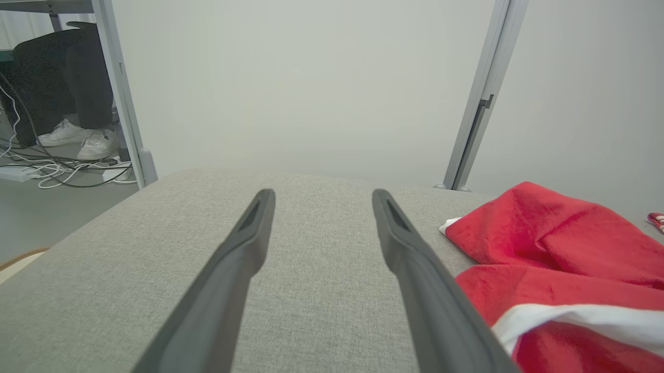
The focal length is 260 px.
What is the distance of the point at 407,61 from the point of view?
60.6 centimetres

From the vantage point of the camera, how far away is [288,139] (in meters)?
0.74

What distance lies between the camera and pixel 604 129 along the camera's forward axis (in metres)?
0.61

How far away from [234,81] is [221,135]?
0.559 ft

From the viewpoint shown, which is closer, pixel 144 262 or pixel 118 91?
pixel 144 262

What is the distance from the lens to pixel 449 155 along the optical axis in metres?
0.69

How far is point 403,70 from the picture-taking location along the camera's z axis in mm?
615

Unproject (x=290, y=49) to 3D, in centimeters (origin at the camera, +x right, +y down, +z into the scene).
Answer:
(-10.6, -32.7, 63.1)

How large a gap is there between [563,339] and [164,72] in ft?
3.04

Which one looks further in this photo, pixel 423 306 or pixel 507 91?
pixel 507 91

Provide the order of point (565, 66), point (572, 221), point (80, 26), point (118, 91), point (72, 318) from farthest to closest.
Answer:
point (80, 26) → point (118, 91) → point (565, 66) → point (572, 221) → point (72, 318)

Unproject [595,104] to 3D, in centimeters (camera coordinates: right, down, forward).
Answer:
(63.7, -18.5, 58.8)

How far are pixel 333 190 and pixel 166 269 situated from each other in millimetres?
242

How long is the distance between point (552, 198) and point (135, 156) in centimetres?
109.2

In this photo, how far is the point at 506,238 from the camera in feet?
0.84

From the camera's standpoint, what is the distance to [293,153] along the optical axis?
755mm

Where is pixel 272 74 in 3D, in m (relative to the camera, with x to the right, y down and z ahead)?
(-0.159, -0.277, 0.663)

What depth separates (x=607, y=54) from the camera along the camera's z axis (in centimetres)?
53.9

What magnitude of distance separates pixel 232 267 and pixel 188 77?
0.80 m

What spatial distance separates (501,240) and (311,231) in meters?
0.20

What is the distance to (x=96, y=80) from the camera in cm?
116.3

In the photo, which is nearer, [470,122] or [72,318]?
[72,318]

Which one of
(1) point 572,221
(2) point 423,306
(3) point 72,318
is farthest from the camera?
(1) point 572,221
